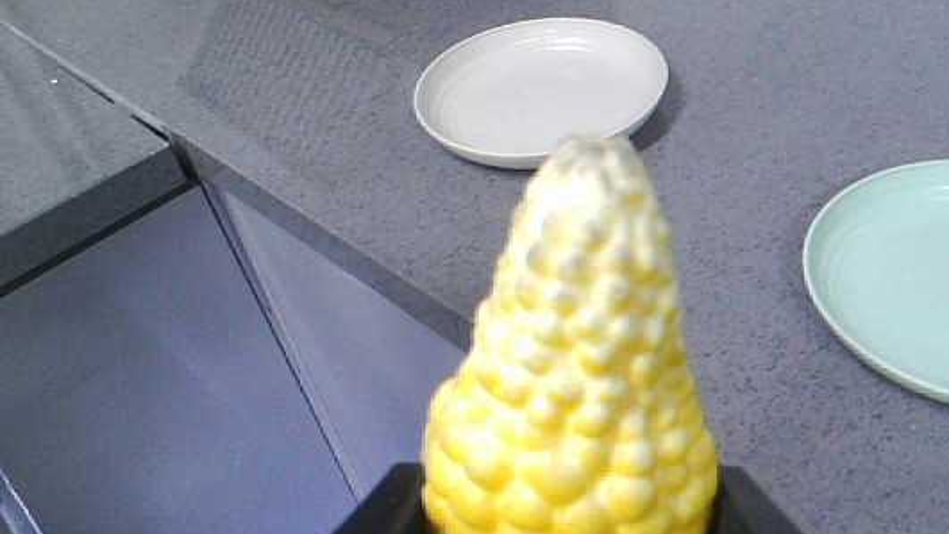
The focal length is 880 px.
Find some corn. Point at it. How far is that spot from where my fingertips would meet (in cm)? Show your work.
Where the fingertips would meet: pixel (571, 527), depth: about 12.0 cm
Corn: pixel (569, 445), depth: about 9.8 cm
Forward = object depth - fingertip depth = 9.8 - 12.0 = -2.2 cm
Right of the fingertips: about 0.0 cm
Down from the fingertips: about -1.5 cm
Distance = sqrt(forward^2 + right^2 + down^2) = sqrt((-2.2)^2 + 0.0^2 + (-1.5)^2) = 2.7 cm
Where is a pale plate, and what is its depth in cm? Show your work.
Pixel: (522, 86)
Opposite edges: (426, 129), (655, 47)
Apparent span = sqrt((655 - 426)^2 + (129 - 47)^2) = 243 px
Actual span: about 19.7 cm
Distance = focal length * actual span / apparent span = 880 * 19.7 / 243 = 71.3 cm
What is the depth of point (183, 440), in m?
0.91
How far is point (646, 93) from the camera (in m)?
0.69
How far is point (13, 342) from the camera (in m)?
0.72
